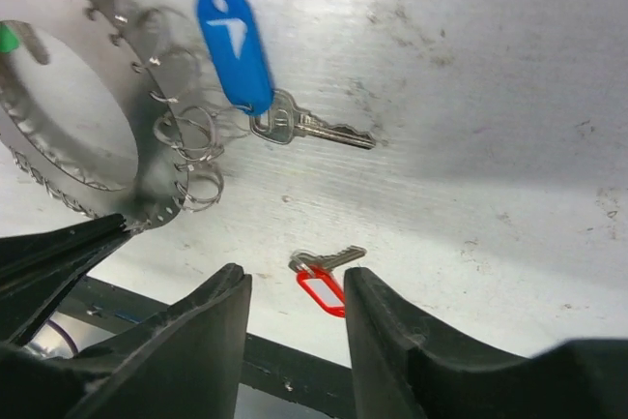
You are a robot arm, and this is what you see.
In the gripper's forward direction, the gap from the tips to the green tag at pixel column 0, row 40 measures 10.6 cm.
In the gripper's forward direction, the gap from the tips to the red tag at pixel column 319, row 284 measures 4.7 cm.
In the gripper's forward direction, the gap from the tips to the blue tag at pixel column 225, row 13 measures 6.2 cm.
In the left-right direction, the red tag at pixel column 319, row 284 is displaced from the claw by 1.3 cm to the right.
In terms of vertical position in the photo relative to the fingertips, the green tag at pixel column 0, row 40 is further up.
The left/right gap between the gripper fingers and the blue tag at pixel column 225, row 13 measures 2.3 cm to the left.
